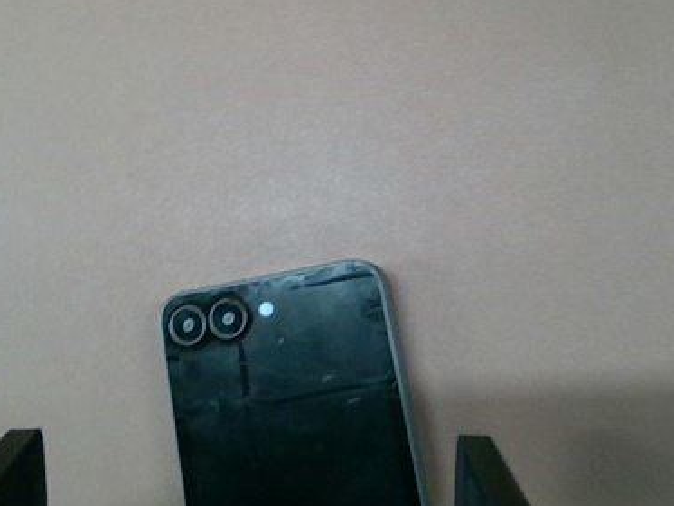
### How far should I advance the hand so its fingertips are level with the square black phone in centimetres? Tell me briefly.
Around 5.1 cm forward.

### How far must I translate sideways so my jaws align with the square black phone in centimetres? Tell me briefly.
Estimate: 0.7 cm to the right.

